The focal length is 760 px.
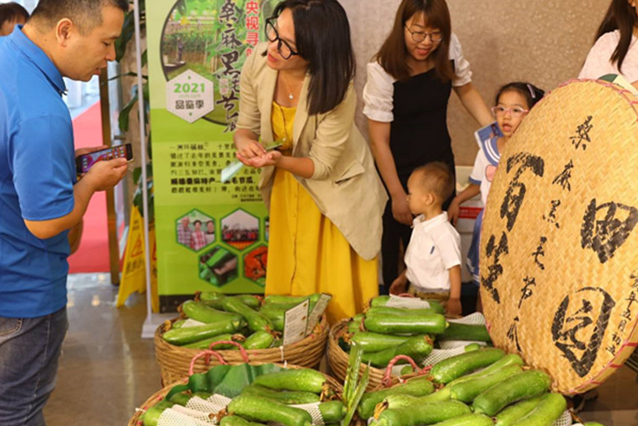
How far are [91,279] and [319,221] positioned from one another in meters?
2.55

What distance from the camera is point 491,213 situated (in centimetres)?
218

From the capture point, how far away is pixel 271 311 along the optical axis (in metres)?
2.47

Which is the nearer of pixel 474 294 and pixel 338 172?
pixel 338 172

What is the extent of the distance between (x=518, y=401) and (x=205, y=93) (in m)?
2.33

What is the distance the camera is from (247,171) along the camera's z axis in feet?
12.4

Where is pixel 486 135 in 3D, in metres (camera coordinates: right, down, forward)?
(0.65, -0.31, 2.97)

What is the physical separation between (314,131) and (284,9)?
16.9 inches

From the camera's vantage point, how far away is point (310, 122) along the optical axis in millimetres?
2595

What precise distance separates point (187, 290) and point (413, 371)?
81.6 inches

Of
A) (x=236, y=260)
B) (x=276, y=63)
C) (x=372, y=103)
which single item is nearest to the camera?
(x=276, y=63)

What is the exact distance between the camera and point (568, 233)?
1.77 m

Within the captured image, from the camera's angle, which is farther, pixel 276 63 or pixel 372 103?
pixel 372 103

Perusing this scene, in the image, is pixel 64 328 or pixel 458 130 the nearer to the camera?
pixel 64 328

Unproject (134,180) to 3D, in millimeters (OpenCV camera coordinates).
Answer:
(-1049, -185, 4270)

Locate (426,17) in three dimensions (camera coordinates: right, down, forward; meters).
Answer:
(0.41, -0.74, 2.87)

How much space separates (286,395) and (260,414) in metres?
0.13

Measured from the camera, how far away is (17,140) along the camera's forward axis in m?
1.78

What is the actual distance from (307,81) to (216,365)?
98 cm

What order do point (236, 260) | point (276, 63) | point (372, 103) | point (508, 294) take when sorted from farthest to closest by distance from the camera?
point (236, 260) > point (372, 103) > point (276, 63) > point (508, 294)

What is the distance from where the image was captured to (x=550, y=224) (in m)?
1.86

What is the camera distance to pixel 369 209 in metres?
2.73

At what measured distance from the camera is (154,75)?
3.59 m
